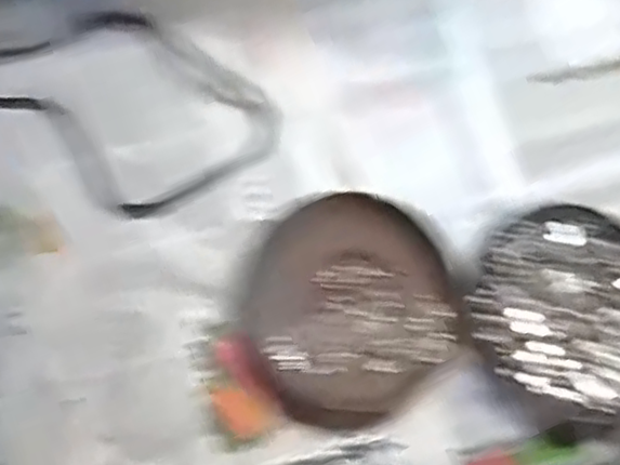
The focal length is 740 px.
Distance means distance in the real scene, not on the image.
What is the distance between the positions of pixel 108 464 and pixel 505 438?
0.206 meters

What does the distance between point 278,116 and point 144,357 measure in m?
0.160

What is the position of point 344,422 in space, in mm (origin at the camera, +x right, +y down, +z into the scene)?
(18, 99, 388)

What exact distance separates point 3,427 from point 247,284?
0.479 feet

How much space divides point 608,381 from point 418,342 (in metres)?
0.102

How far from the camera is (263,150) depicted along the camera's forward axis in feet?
1.423

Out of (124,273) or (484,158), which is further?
(484,158)

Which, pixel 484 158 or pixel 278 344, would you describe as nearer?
pixel 278 344

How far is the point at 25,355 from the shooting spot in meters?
0.388

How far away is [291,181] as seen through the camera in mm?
427

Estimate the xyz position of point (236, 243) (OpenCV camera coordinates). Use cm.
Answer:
(-4.1, 0.6, 41.1)

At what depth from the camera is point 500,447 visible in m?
0.392

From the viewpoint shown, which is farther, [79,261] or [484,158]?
[484,158]

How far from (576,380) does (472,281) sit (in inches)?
2.88

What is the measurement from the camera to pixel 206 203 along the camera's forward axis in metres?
0.422

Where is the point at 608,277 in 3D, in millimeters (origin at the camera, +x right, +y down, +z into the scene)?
(165, 25, 418)

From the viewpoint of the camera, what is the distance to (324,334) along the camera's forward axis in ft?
1.307

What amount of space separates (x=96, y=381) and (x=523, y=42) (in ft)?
1.080

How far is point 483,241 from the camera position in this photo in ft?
1.375

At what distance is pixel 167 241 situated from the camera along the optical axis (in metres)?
0.412

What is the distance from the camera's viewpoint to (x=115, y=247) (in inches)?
16.12
